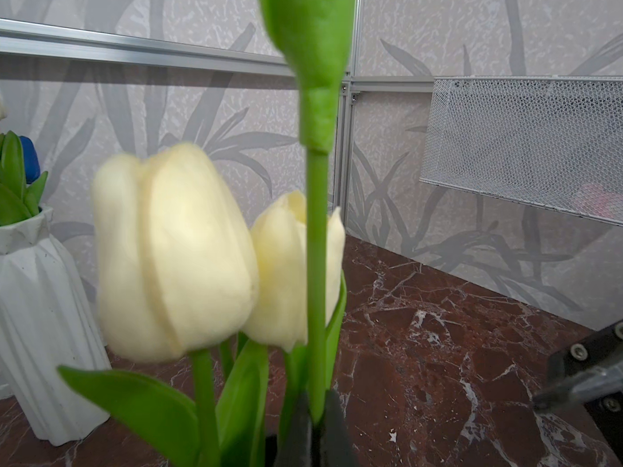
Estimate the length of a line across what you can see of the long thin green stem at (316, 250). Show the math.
True size ≈ 6.7 cm
Endpoints: (315, 424), (317, 150)
Size in the image = sqrt((317 - 315)^2 + (424 - 150)^2) = 274 px
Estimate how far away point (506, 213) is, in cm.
62.3
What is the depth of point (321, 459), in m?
0.077
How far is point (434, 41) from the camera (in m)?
0.621
